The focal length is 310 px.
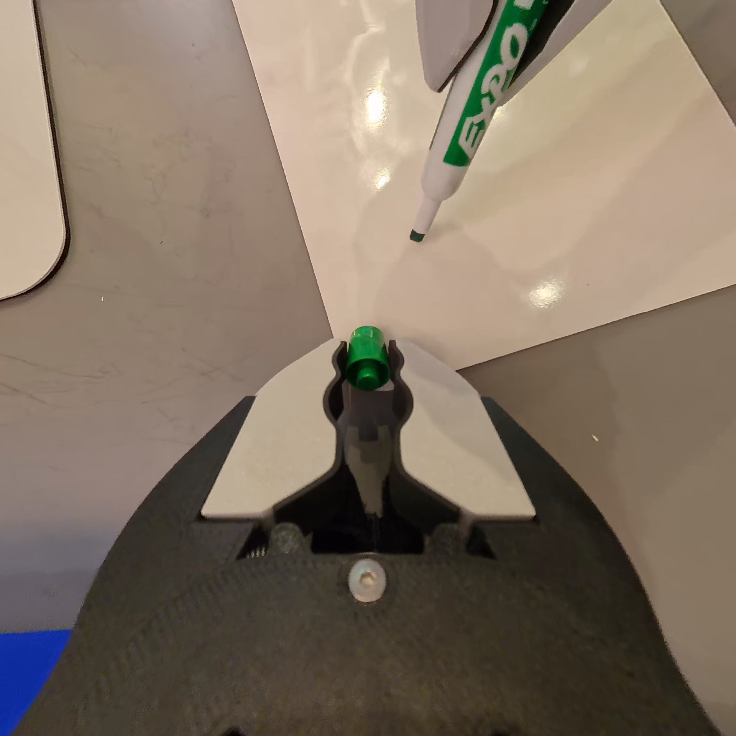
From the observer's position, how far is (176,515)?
2.44 inches

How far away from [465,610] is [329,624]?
0.020 metres

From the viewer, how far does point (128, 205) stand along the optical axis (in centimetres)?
16.6

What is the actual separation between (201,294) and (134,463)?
8.6cm

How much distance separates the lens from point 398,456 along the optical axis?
0.245 feet

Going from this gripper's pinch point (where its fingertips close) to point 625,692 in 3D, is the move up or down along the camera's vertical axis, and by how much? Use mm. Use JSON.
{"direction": "down", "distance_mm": 51}

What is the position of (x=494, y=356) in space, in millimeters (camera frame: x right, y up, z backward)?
(60, 6, -145)

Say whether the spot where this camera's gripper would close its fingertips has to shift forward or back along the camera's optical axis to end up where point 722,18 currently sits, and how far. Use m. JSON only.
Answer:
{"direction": "forward", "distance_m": 0.028}

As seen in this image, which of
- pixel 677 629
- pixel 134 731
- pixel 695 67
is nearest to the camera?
pixel 134 731

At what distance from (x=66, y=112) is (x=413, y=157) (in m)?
0.200

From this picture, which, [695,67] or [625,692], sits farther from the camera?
[695,67]

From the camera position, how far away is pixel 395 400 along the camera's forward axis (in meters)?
0.106

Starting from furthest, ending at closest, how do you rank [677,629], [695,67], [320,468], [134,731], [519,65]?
[695,67]
[677,629]
[519,65]
[320,468]
[134,731]

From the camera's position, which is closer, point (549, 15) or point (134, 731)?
point (134, 731)

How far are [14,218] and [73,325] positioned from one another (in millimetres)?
69

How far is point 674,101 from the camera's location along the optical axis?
0.163 m

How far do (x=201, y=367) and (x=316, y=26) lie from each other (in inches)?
8.15

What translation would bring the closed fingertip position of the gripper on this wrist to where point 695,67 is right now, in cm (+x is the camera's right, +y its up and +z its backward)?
(17.6, 15.1, -2.3)

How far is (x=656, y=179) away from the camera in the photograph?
15.6cm

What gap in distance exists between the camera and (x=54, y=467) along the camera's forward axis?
14.4 cm

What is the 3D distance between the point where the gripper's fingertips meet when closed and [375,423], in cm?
3.6

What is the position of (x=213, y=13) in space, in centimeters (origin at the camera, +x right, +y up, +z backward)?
(-9.2, 21.1, -18.4)

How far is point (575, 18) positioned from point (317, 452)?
137 mm

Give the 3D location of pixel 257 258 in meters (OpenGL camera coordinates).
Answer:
(-0.056, 0.056, -0.158)

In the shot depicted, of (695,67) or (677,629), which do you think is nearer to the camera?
(677,629)

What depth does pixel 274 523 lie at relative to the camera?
0.062 meters

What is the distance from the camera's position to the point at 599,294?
5.83 inches
